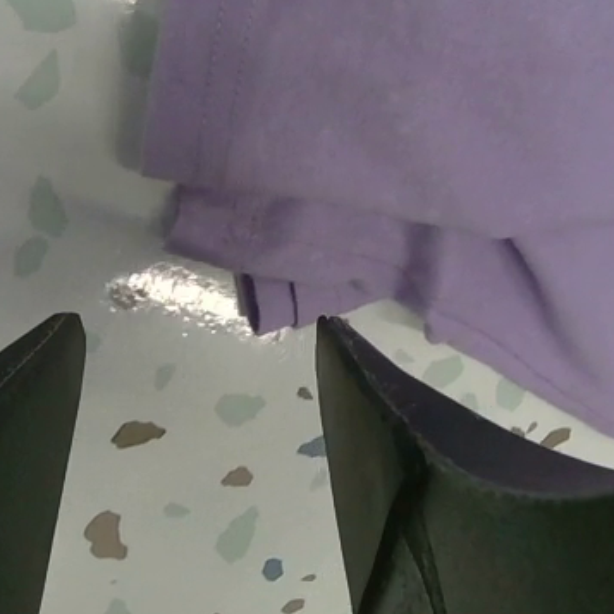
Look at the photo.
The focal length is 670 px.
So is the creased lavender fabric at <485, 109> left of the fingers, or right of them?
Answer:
Confirmed: right.
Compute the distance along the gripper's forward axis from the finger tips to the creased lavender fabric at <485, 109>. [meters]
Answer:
About 0.05 m along the axis.
